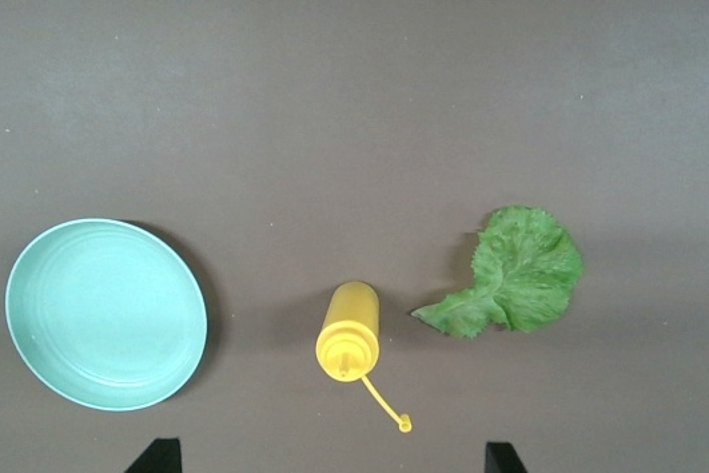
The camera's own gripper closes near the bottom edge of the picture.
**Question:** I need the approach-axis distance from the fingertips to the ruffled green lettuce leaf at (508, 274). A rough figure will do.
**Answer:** 34 cm forward.

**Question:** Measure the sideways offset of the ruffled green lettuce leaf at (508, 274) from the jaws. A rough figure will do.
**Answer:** Roughly 15 cm to the right for the ruffled green lettuce leaf at (508, 274).

